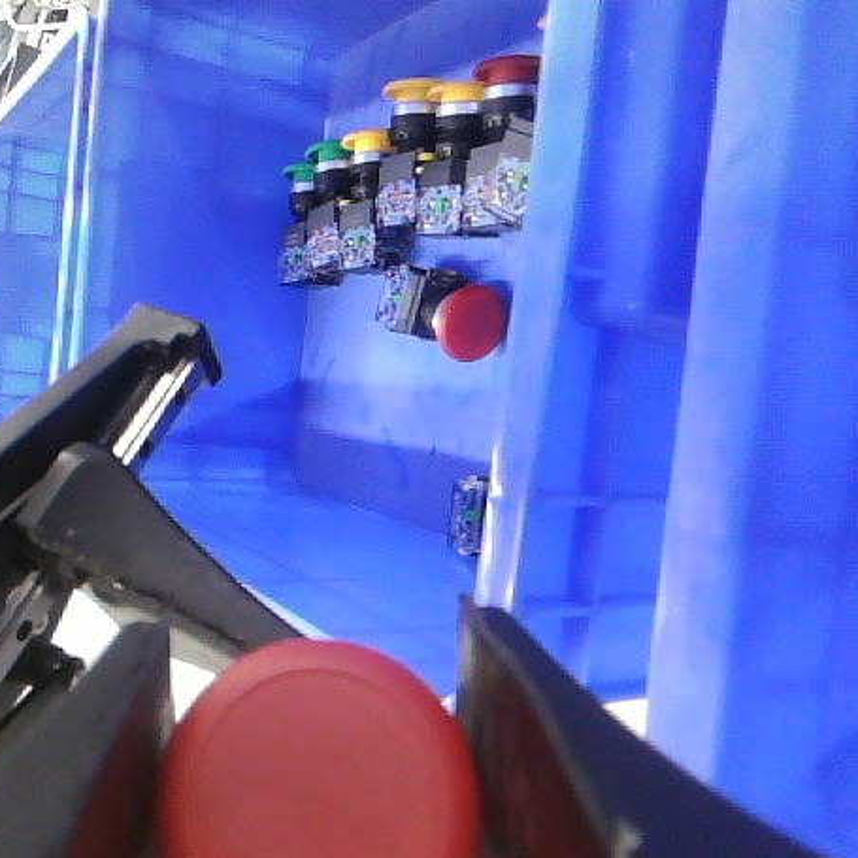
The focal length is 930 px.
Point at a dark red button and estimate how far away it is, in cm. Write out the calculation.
Pixel: (317, 777)
Opposite edges: (163, 772), (474, 772)
Size in pixels = 474 - 163 = 311 px
True size ~ 3.3 cm
Depth = focal length * true size / size in pixels = 930 * 3.3 / 311 = 9.9 cm
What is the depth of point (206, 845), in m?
0.096
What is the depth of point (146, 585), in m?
0.208
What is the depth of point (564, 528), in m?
0.221
